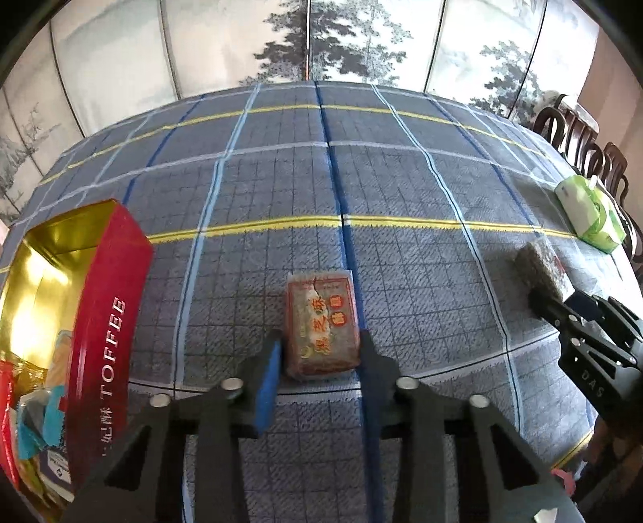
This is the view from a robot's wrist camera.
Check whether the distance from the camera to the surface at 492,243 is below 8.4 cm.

No.

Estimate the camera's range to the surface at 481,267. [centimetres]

About 15.8 cm.

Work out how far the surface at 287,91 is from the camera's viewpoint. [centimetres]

About 31.8 cm.

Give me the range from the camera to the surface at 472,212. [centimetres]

About 18.7 cm.

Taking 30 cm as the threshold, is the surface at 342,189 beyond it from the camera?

No.

